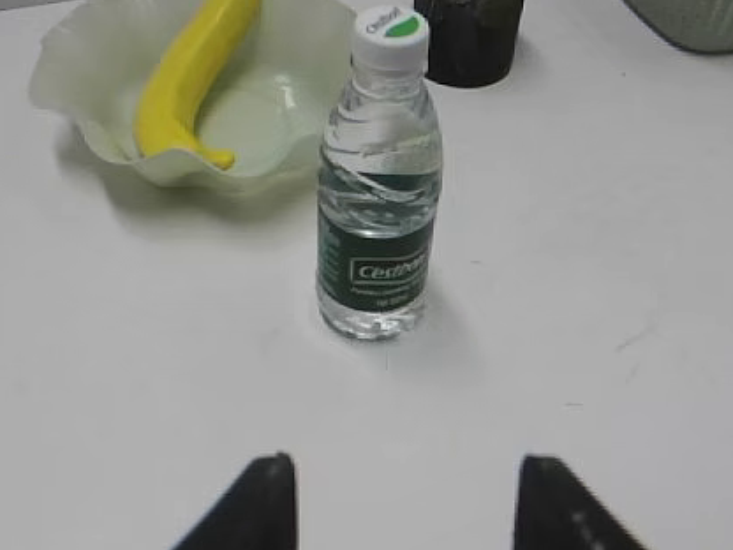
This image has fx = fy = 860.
depth from camera for the bottle near x=381, y=178 377 mm
Out of the point at x=62, y=215 and the point at x=545, y=44, which is closer in? The point at x=62, y=215
Which object, the point at x=429, y=240 or the point at x=110, y=159, has more distance to the camera? The point at x=110, y=159
What's the range from the camera to the point at x=111, y=231? 509 mm
how about the point at x=635, y=402, is it farther than 200 mm from the camera
Write 1 for yes and 0 for no. 1
